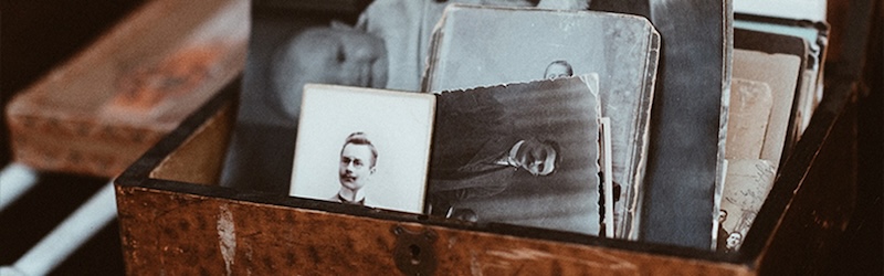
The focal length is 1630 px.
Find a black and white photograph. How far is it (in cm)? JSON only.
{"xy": [519, 155], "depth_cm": 74.6}
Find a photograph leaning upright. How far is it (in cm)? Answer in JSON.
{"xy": [362, 147], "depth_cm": 76.9}
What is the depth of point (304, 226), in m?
0.698
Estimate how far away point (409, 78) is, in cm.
81.6
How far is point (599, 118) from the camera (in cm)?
73.8
